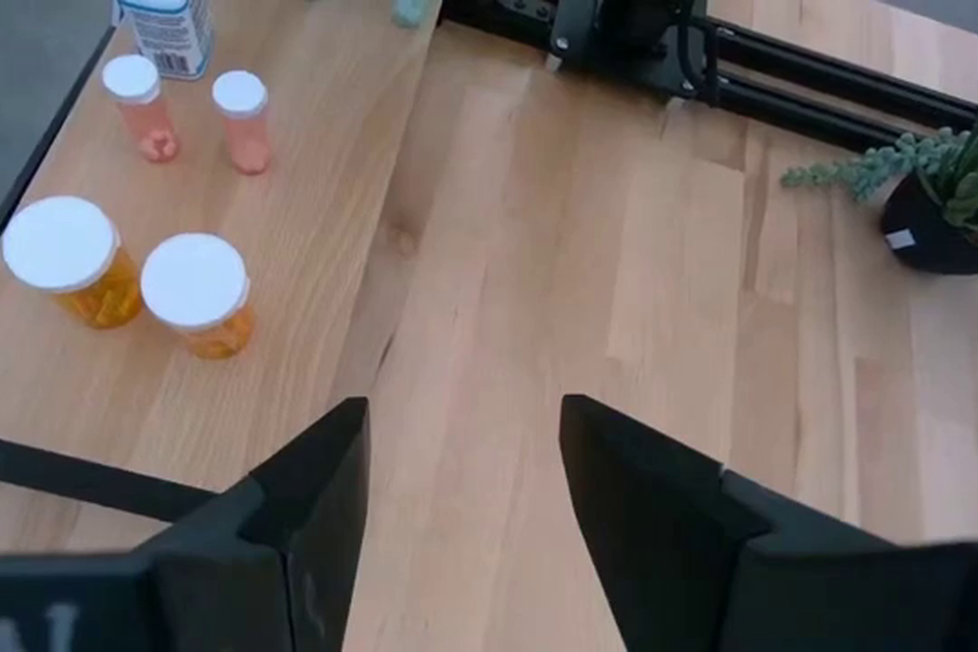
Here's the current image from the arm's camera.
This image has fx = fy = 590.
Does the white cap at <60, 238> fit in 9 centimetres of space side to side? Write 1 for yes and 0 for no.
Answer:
1
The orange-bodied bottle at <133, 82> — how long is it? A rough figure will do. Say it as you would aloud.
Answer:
Six centimetres.
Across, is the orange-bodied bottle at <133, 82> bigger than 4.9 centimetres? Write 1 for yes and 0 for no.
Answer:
0
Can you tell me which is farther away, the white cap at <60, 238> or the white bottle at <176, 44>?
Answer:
The white bottle.
